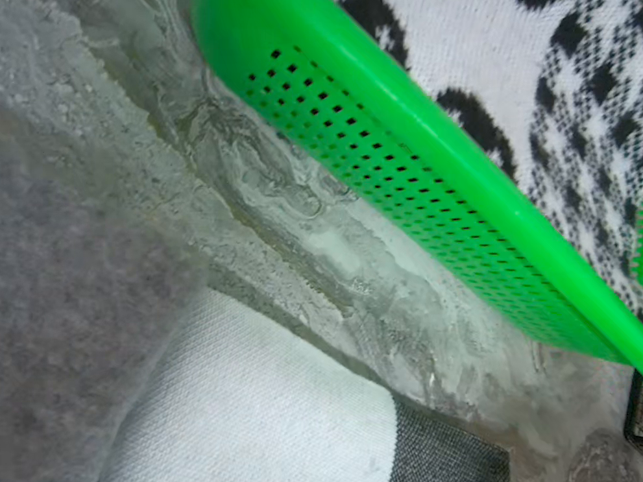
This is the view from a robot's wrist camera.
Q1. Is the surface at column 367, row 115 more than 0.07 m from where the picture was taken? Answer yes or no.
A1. yes

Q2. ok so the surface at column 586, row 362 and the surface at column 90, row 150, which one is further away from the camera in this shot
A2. the surface at column 586, row 362

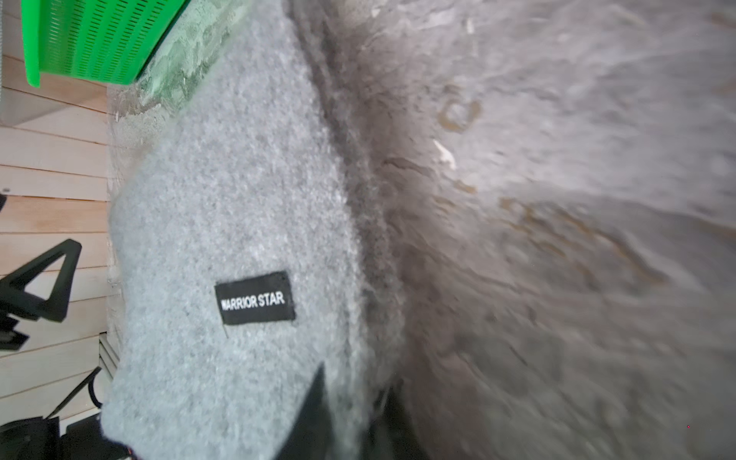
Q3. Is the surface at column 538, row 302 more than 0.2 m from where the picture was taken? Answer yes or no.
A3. no

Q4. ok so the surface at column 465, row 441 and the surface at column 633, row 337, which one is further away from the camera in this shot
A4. the surface at column 465, row 441

